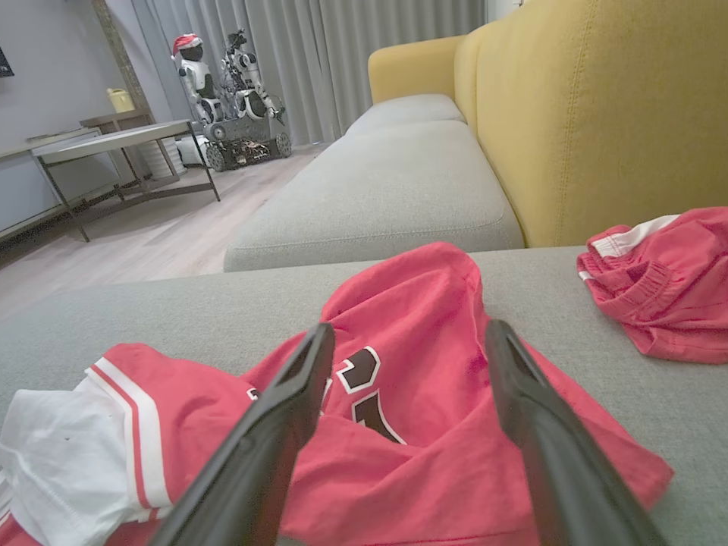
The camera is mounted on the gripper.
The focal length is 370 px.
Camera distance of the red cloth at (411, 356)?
about 0.25 meters
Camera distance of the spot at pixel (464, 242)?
about 0.62 meters
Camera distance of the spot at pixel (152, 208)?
about 2.58 meters
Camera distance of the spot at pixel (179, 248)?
about 1.80 meters
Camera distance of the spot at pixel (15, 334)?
about 0.48 meters
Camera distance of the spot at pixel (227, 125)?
about 3.29 meters
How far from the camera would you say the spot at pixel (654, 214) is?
about 0.50 meters
